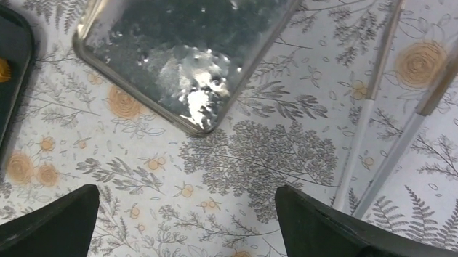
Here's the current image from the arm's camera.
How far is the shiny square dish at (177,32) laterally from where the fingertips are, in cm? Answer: Around 1.0 centimeters left.
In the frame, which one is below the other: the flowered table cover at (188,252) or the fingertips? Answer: In the frame, the flowered table cover at (188,252) is below the fingertips.
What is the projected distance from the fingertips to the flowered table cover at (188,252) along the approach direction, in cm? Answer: I'd say 5.9 centimeters.
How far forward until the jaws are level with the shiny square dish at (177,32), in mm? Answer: Around 214 millimeters forward.
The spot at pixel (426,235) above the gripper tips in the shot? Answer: No.
